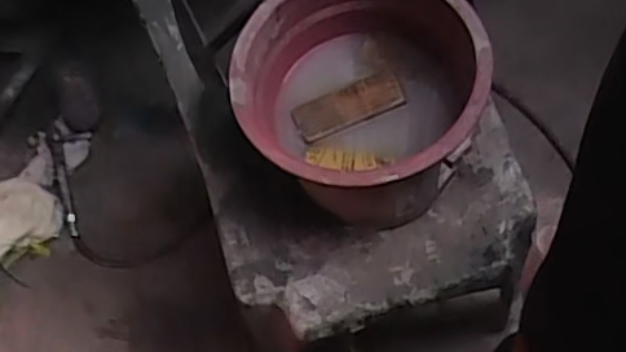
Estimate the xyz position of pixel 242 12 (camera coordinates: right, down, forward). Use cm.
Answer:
(-11.4, -26.8, 127.3)

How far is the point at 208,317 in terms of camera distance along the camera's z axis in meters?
1.381

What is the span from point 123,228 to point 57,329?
22.3 centimetres

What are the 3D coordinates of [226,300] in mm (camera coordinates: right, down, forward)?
(-151, 221, 1354)

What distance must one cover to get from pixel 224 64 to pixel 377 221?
21.34 inches

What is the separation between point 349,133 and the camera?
931 millimetres

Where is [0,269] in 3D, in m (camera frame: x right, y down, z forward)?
(-0.583, 0.177, 1.469)

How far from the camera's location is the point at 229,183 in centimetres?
99.0

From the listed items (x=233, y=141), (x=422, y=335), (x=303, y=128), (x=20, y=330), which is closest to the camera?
(x=303, y=128)

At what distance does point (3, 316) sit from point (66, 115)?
0.401 m

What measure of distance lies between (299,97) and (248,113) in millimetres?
170

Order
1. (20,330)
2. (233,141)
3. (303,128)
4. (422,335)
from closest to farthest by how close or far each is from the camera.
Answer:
(303,128), (233,141), (422,335), (20,330)

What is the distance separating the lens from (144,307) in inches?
57.09

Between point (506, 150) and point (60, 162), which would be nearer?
point (506, 150)

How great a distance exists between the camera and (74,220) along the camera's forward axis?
1.478 metres

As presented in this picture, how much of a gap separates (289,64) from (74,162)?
0.771 metres

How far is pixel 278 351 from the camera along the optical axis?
1.305 meters

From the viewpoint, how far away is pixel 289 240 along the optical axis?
98.9 cm

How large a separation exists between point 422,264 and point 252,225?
0.223 metres

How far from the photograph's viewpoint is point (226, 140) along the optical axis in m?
1.139

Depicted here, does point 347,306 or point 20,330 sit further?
point 20,330

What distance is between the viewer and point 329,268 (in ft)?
3.197

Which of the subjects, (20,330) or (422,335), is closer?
(422,335)
